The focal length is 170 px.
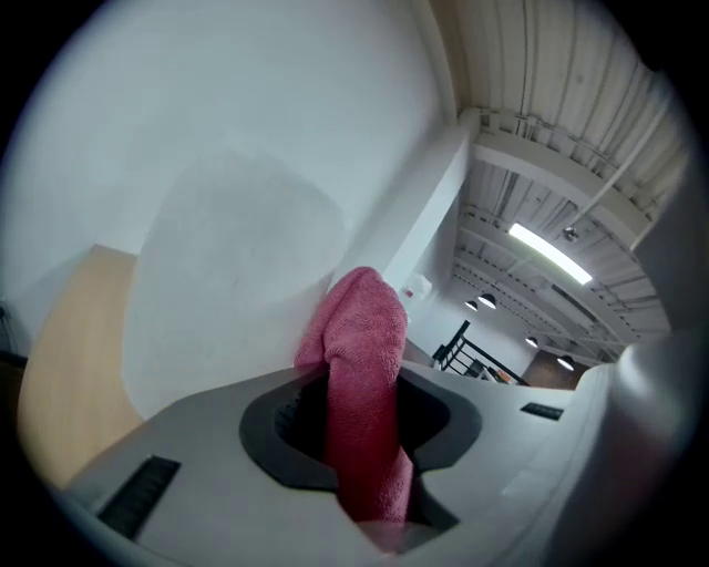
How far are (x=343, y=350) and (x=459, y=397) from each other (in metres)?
0.062

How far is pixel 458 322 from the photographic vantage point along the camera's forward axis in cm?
482.2

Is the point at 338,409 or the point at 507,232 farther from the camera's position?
the point at 507,232

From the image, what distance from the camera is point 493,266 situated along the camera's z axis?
3.791 meters

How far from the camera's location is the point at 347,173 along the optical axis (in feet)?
2.675

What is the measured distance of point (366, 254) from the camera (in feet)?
4.007

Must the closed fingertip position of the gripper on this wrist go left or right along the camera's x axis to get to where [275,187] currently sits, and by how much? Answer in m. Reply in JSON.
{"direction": "left", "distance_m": 0.345}

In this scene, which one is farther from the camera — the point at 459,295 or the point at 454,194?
the point at 459,295

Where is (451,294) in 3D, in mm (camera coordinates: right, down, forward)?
(3116, 494, 5022)

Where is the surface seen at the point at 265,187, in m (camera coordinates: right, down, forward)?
(-0.367, -0.370, 0.577)

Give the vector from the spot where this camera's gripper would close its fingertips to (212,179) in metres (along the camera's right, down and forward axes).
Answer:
(-0.509, -0.399, 0.311)

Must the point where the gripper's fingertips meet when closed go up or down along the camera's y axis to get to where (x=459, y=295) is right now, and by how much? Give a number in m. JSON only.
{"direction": "down", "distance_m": 0.485}

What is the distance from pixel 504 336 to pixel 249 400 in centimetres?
632.0

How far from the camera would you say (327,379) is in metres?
0.088

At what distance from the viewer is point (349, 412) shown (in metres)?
0.075

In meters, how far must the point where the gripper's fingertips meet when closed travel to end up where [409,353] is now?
3.943

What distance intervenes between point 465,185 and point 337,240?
2.523 meters

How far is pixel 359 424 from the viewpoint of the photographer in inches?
2.81

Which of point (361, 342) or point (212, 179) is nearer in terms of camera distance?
point (361, 342)

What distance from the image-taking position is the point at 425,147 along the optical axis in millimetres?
1133

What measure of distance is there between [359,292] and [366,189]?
1040 mm

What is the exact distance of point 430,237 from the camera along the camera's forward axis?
150.2cm

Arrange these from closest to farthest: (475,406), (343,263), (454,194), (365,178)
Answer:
(475,406)
(365,178)
(343,263)
(454,194)

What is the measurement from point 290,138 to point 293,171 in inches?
5.32

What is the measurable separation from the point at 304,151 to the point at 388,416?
851 mm

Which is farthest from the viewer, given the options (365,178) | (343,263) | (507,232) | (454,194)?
(507,232)

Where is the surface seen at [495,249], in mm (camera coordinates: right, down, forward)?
(3193, -670, 3140)
